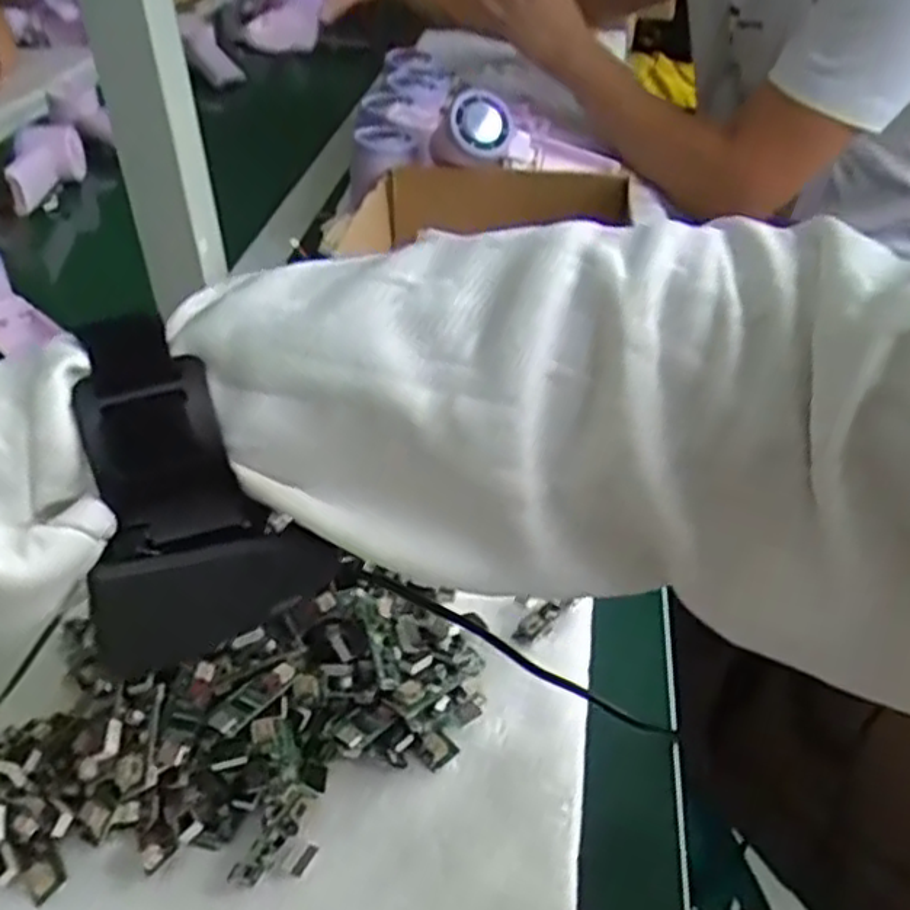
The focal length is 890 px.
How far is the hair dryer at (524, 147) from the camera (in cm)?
74.1
